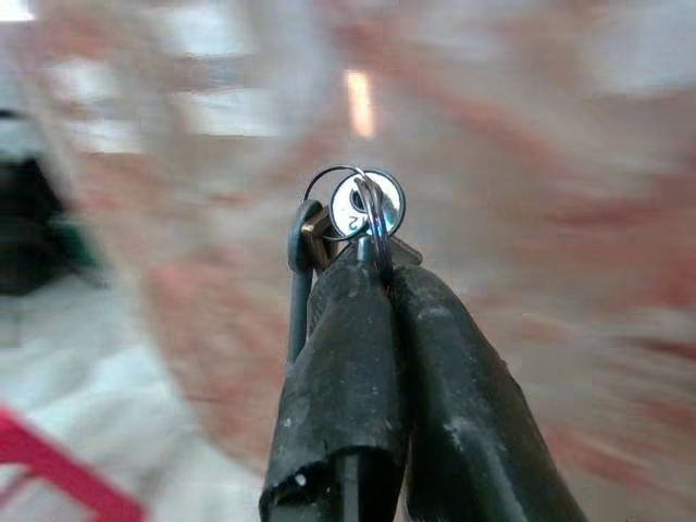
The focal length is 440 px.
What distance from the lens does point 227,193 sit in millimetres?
368

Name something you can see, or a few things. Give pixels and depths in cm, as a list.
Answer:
- keys (362, 206): 10.5 cm

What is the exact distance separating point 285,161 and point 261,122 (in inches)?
1.24

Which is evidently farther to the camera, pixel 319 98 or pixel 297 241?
pixel 319 98

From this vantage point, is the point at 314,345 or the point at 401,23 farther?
the point at 401,23

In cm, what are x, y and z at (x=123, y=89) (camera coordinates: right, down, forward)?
(-19.6, -14.3, 37.7)

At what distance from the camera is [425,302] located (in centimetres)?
7.2

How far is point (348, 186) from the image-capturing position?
10.5 cm

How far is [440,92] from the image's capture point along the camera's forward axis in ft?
0.738

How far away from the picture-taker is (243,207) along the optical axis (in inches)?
14.42

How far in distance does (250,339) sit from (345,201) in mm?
405

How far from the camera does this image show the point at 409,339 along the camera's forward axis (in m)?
0.066

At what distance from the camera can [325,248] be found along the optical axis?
0.110 meters

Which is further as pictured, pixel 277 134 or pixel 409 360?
pixel 277 134

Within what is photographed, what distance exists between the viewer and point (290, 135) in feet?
0.971

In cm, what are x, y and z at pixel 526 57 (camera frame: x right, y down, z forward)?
(8.2, -8.9, 19.5)

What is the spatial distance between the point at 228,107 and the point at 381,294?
280 millimetres

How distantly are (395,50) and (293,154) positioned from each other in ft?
0.348
